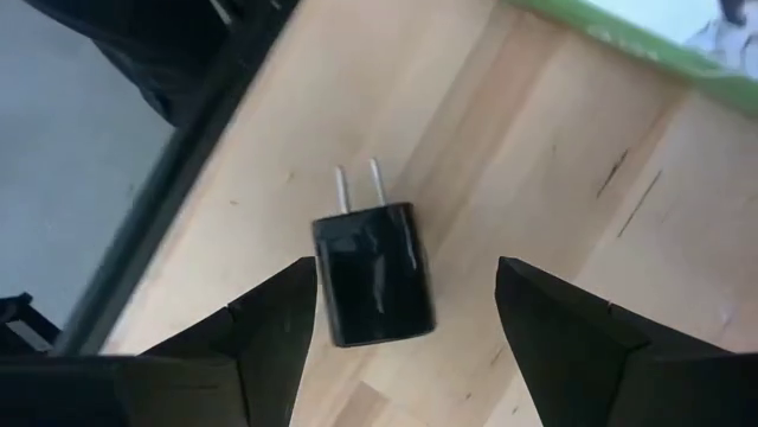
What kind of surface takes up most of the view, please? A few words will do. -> A light wooden tabletop
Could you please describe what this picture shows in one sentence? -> A black power adapter with two metal prongs lies on a wooden surface, with the dark jaws of a gripper on either side in the foreground and part of a green-edged object in the top right corner.
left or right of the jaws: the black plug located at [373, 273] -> Left.
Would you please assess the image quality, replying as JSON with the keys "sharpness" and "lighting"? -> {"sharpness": "slightly blurry", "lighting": "adequate"}
